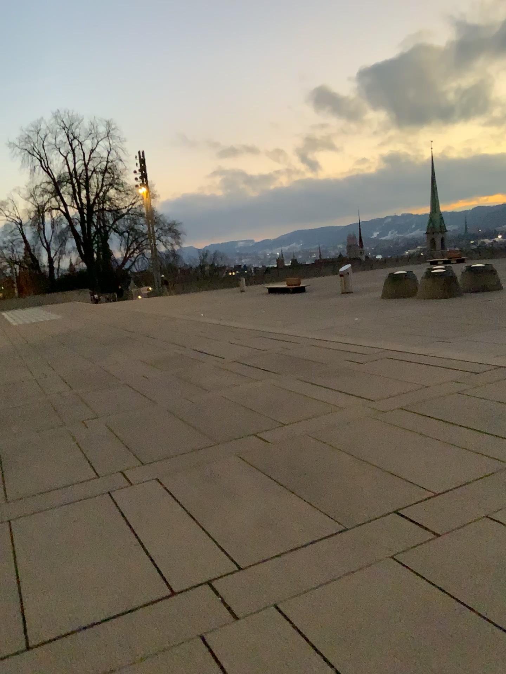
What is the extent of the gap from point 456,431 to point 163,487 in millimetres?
2494

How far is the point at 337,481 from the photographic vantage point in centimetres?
417

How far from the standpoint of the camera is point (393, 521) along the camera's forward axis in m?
3.49

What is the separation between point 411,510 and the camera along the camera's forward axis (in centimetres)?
359

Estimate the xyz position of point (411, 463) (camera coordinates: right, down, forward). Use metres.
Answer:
(1.23, 1.03, 4.32)

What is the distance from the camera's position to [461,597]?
269cm

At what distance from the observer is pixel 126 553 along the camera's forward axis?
137 inches

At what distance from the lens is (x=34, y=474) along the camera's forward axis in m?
4.95

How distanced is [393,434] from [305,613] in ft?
8.22

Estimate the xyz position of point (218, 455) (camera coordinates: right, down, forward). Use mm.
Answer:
(-293, 1118, 4973)

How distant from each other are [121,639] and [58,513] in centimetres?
167

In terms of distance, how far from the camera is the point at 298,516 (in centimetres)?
371

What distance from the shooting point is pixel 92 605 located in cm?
297

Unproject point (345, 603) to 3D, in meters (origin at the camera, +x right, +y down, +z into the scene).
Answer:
(0.46, 1.34, 2.75)

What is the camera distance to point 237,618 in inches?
107
